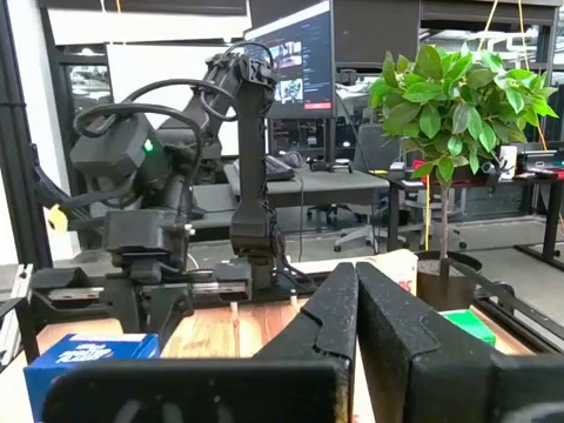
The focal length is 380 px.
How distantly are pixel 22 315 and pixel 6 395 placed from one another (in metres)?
0.24

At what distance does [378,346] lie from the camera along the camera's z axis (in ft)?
0.25

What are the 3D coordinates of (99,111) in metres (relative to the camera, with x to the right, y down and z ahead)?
(-0.161, -0.089, 0.357)

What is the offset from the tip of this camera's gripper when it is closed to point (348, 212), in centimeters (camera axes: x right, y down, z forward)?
(67.0, -1.2, 378.6)

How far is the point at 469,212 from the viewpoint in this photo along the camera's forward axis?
4238 millimetres

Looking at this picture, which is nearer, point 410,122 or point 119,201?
point 119,201

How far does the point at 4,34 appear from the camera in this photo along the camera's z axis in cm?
59.2

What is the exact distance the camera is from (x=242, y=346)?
1.918 feet

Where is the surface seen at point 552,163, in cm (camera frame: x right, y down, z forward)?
(206.4, -36.4, 269.2)

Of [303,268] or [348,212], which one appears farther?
[348,212]

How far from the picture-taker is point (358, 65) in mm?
3482

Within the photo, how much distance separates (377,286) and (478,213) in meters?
4.76

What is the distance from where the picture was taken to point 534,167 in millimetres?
2637

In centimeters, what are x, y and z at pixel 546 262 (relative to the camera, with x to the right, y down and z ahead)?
(226.7, 43.9, 302.8)

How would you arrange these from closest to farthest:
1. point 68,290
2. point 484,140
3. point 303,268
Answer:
point 68,290 < point 484,140 < point 303,268

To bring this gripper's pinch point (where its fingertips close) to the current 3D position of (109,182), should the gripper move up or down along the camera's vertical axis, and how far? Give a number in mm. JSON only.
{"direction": "up", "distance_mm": 44}

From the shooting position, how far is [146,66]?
334.5 cm

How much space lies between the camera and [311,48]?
3.735 feet

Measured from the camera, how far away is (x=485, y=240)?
363.5cm

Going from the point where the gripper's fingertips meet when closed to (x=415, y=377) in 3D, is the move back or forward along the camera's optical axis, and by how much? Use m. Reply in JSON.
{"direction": "back", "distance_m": 0.052}

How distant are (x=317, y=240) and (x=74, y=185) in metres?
2.17

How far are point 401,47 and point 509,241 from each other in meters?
2.16

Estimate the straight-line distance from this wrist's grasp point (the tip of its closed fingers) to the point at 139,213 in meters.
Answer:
0.27

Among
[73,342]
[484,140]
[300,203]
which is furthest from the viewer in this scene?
[300,203]

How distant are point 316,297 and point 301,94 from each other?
3.925 ft

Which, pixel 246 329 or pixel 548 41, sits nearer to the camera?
pixel 246 329

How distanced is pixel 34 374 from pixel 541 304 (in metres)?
2.90
